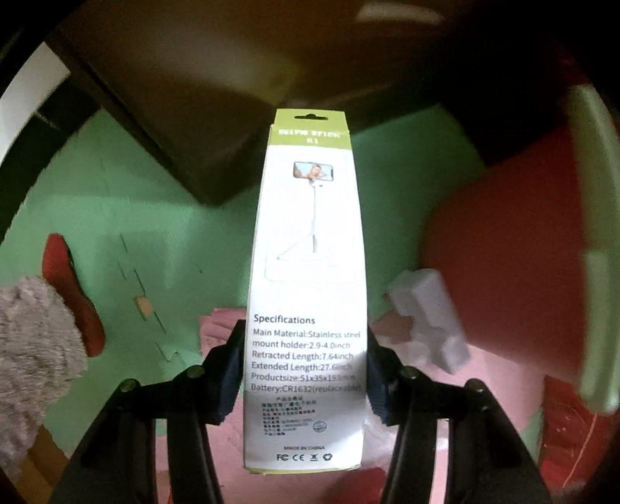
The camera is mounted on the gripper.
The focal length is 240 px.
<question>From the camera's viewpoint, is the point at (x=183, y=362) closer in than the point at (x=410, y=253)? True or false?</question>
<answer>True.</answer>
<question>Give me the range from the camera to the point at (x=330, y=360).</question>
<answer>93 mm.</answer>
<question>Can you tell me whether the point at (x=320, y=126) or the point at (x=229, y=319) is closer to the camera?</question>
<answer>The point at (x=320, y=126).</answer>
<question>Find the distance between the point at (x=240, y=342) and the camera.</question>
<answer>96 mm.</answer>
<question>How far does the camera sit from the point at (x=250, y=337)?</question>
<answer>95 mm.</answer>
